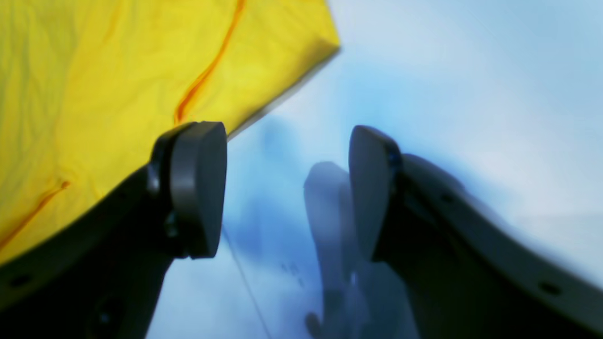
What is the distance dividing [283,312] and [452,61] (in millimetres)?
160

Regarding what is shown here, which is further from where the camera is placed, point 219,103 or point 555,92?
point 219,103

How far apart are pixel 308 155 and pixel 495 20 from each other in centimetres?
10.5

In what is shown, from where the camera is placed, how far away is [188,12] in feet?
0.676

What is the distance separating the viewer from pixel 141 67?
21.8cm

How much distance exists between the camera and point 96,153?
233 millimetres

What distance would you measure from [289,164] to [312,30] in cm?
7.5

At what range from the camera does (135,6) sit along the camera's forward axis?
22.3 centimetres

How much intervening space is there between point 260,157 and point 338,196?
0.177 feet

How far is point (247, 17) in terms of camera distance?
187mm

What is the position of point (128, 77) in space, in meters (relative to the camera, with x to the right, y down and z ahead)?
(-0.128, -0.068, 0.223)

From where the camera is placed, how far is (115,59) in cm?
23.1

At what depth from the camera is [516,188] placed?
137mm

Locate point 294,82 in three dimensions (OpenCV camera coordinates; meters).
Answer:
(-0.004, -0.050, 0.180)

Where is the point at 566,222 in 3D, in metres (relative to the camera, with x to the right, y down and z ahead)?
(0.107, 0.022, 0.130)

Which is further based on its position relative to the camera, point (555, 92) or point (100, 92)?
point (100, 92)

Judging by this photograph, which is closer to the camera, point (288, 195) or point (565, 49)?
point (565, 49)

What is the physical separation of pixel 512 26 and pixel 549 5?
0.014m

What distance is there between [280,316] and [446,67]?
6.30 inches

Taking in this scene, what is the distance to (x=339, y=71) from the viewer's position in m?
0.168

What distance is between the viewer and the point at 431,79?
0.150 metres
